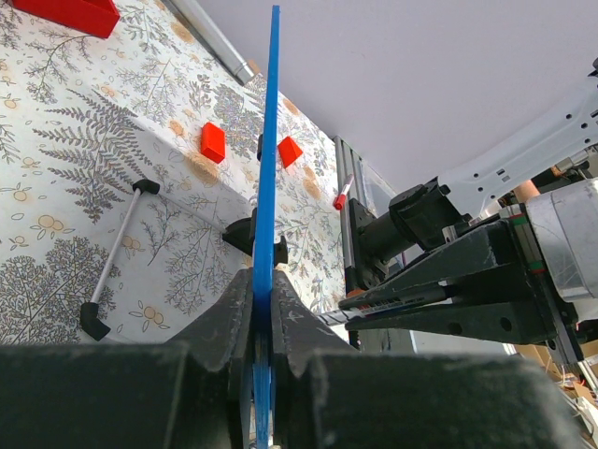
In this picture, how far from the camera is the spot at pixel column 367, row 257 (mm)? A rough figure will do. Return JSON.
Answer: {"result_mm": 595}
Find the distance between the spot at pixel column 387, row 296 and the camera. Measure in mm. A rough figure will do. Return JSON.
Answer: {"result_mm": 260}
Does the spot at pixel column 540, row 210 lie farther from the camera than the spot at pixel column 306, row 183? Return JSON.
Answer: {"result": false}
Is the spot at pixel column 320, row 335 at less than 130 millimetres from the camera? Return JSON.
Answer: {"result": true}
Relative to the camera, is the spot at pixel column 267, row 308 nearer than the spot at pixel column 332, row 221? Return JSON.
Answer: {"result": true}
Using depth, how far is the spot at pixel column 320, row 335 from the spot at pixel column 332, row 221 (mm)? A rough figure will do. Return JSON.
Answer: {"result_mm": 524}
